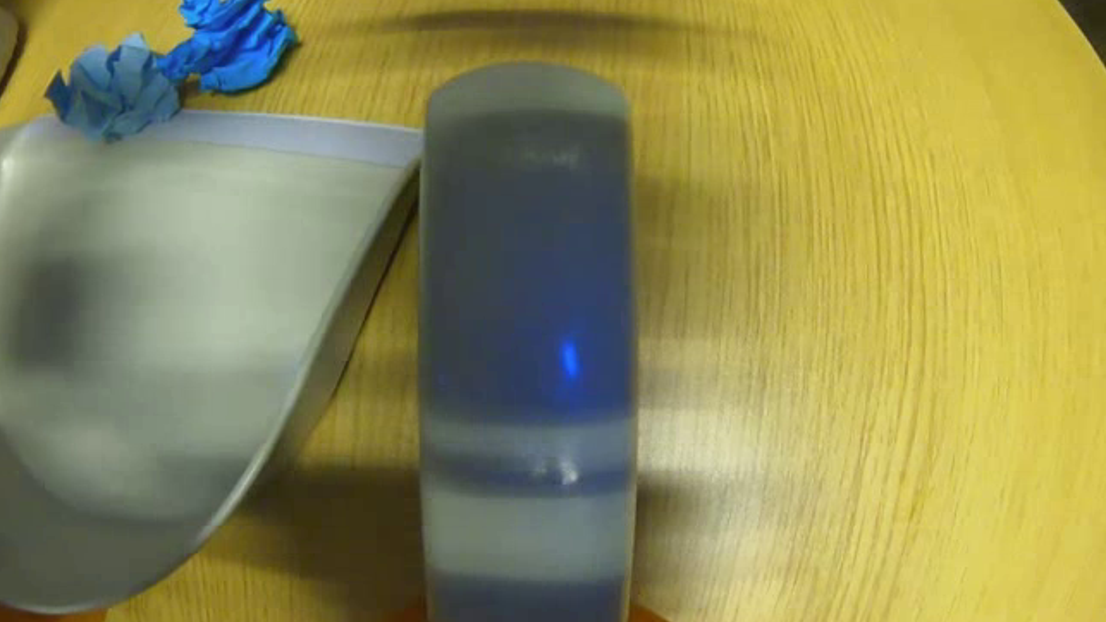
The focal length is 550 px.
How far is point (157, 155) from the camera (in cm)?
13.2
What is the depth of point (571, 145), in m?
0.075
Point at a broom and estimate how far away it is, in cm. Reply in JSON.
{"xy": [528, 358], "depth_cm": 7.8}
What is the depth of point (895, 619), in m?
0.127
